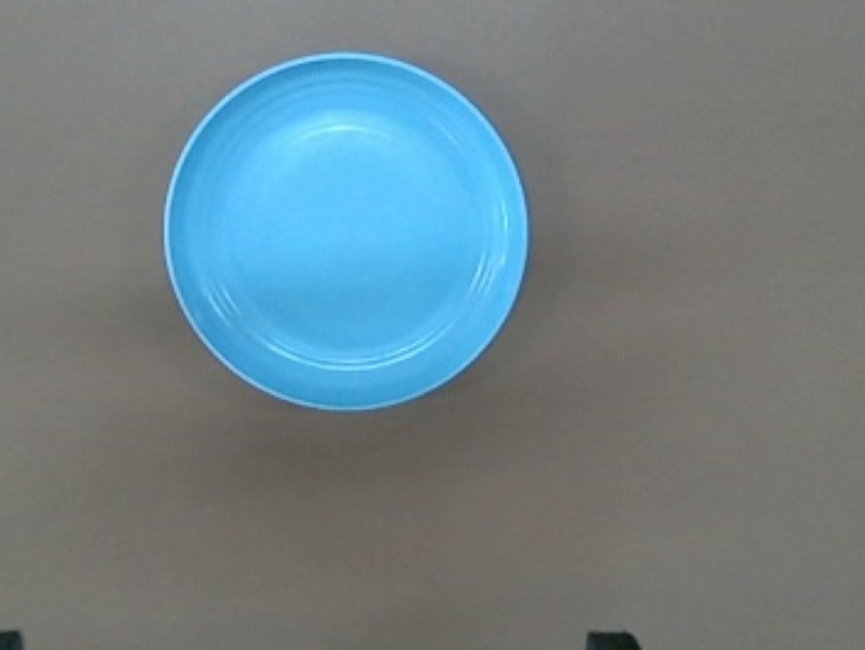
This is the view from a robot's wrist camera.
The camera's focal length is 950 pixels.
<question>Do you know how wide the blue plate is?</question>
<answer>Roughly 196 mm</answer>
